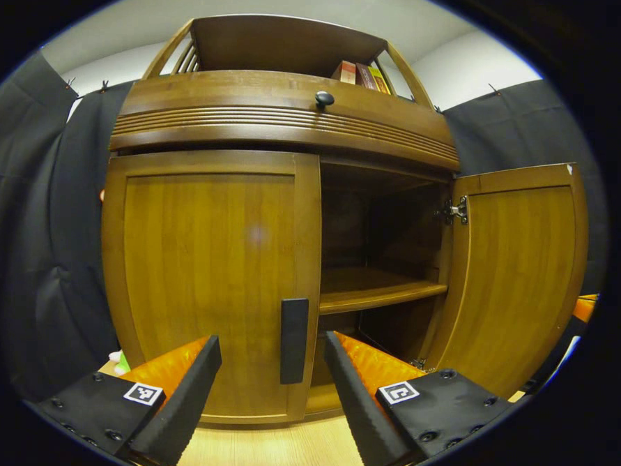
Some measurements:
farther target (the spot at pixel x=226, y=102, the spot at pixel x=325, y=265) = the spot at pixel x=325, y=265
the spot at pixel x=295, y=95 observed depth = 25 cm
d(the spot at pixel x=195, y=302, the spot at pixel x=144, y=167) = 20 cm
distance between the spot at pixel x=226, y=102 and the spot at pixel x=295, y=95 = 9 cm
